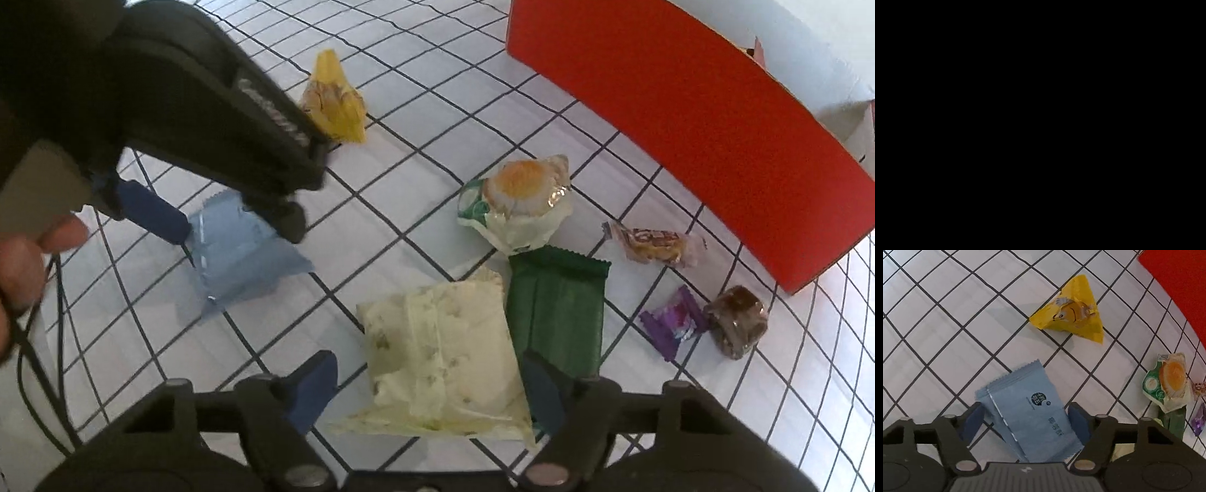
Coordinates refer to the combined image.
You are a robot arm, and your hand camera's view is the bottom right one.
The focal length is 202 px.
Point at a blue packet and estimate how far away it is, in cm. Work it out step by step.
Pixel: (1027, 418)
Opposite edges: (1002, 436), (1062, 401)
Size in pixels = sqrt((1062 - 1002)^2 + (436 - 401)^2) = 69 px
Actual size: about 5.1 cm
Distance = focal length * actual size / size in pixels = 202 * 5.1 / 69 = 14.9 cm
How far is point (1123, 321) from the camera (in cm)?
19.3
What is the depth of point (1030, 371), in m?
0.152
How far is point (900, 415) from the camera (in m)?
0.149
